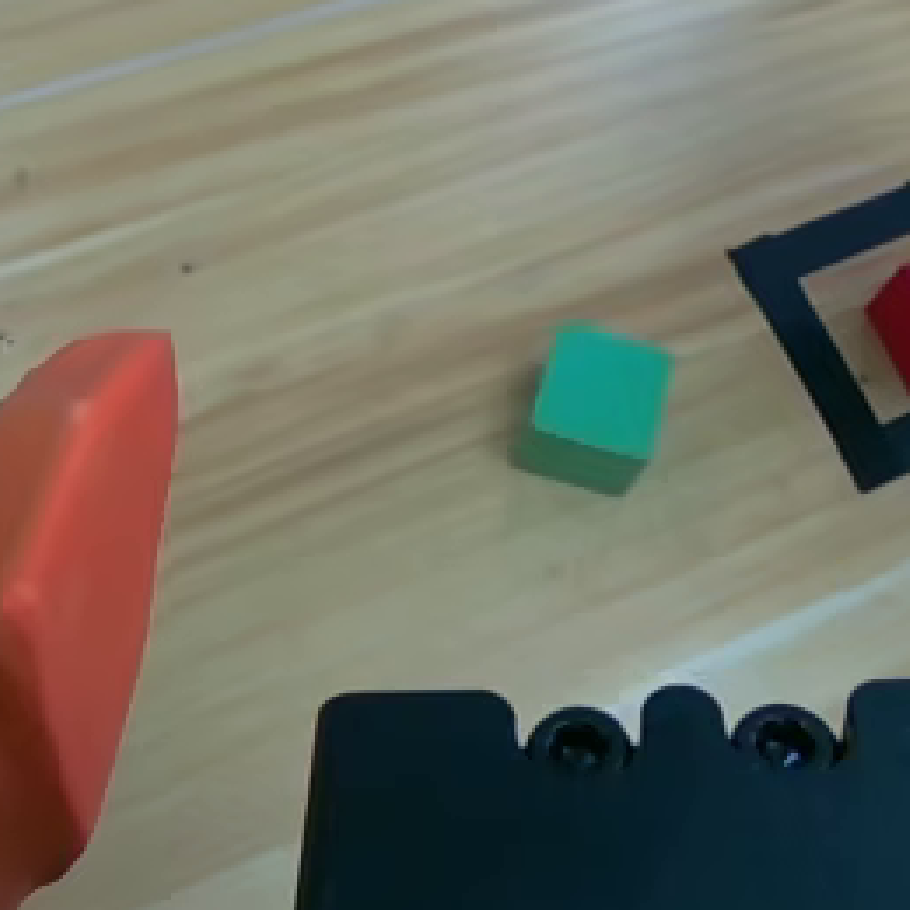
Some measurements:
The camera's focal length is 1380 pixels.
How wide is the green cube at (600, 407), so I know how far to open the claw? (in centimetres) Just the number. 4.2
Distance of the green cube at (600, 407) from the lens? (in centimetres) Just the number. 44.6
